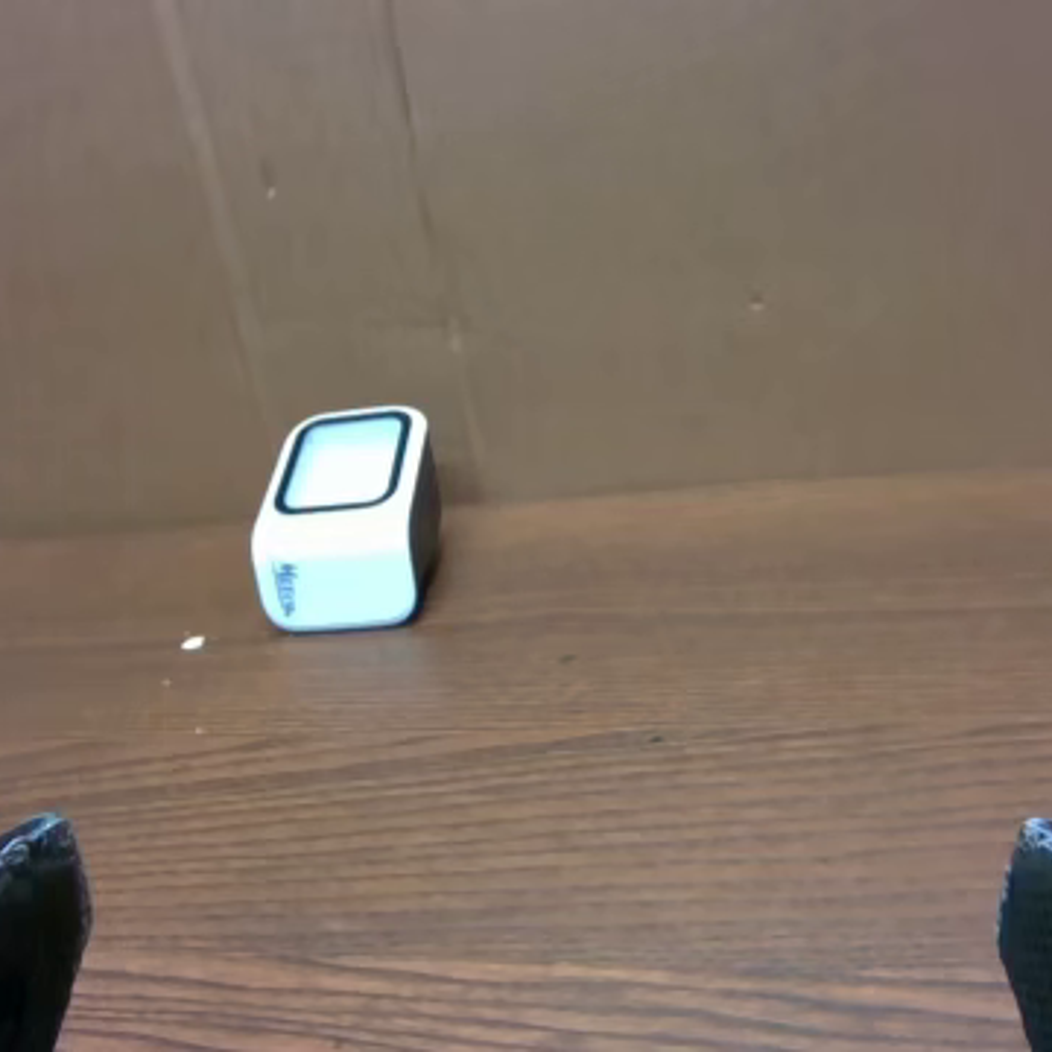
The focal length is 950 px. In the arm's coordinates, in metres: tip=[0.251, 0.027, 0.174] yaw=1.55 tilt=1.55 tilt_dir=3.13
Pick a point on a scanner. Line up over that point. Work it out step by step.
Scanner: pixel (346, 521)
Spot straight below the gripper: below the picture
Gap right in the picture ≈ -0.127 m
Gap up in the picture ≈ 0.390 m
Picture right, in the arm's axes = (cos(yaw), sin(yaw)) = (cos(1.55), sin(1.55)) = (0.021, 1.000)
Picture up, in the arm's axes = (-sin(yaw), cos(yaw)) = (-1.000, 0.021)
Move = gap right * picture right + gap up * picture up = -0.127 * (0.021, 1.000) + 0.390 * (-1.000, 0.021) = (-0.393, -0.119) m
New position = tip + move = (0.251, 0.027) + (-0.393, -0.119) = (-0.142, -0.092) m
Length of the move = sqrt((-0.393)^2 + (-0.119)^2) = 0.411 m
Lined up before the move (within 0.02 m)? 0.411 >= 0.02, so no
